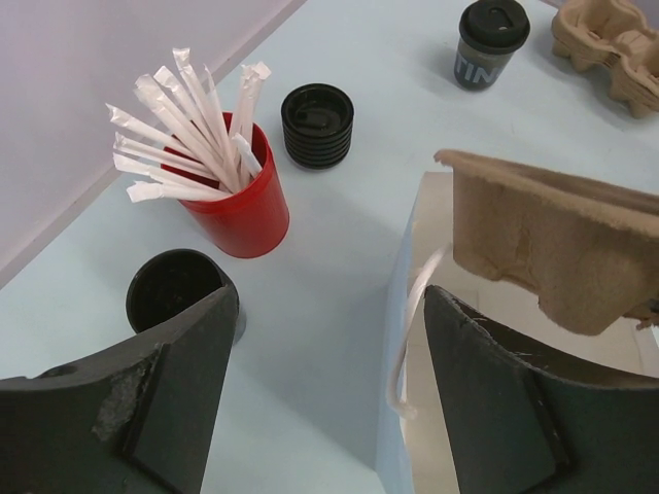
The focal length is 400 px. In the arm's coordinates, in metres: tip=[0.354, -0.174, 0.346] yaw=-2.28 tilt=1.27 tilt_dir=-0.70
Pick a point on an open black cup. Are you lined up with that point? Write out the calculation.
Open black cup: at (170, 289)
Going straight down, the gripper lands at: (344, 377)
Offset right in the image ≈ -0.170 m
Offset up in the image ≈ 0.077 m
Image right, in the arm's axes = (cos(yaw), sin(yaw)) = (cos(-2.28), sin(-2.28)) = (-0.651, -0.759)
Image up, in the arm's axes = (-sin(yaw), cos(yaw)) = (0.759, -0.651)
Move = offset right * image right + offset up * image up = -0.170 * (-0.651, -0.759) + 0.077 * (0.759, -0.651) = (0.169, 0.079) m
Goal = tip + move = (0.354, -0.174) + (0.169, 0.079) = (0.523, -0.095) m
Length of the move = sqrt(0.169^2 + 0.079^2) = 0.187 m
Lined up (within 0.02 m)? 0.187 >= 0.02, so no
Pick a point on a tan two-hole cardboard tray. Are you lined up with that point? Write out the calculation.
Tan two-hole cardboard tray: at (556, 248)
Going straight down, the gripper lands at: (344, 377)
Offset right in the image ≈ 0.071 m
Offset up in the image ≈ 0.005 m
Image right, in the arm's axes = (cos(yaw), sin(yaw)) = (cos(-2.28), sin(-2.28)) = (-0.651, -0.759)
Image up, in the arm's axes = (-sin(yaw), cos(yaw)) = (0.759, -0.651)
Move = offset right * image right + offset up * image up = 0.071 * (-0.651, -0.759) + 0.005 * (0.759, -0.651) = (-0.042, -0.057) m
Goal = tip + move = (0.354, -0.174) + (-0.042, -0.057) = (0.312, -0.231) m
Length of the move = sqrt((-0.042)^2 + (-0.057)^2) = 0.071 m
Lined up (within 0.02 m)? 0.071 >= 0.02, so no
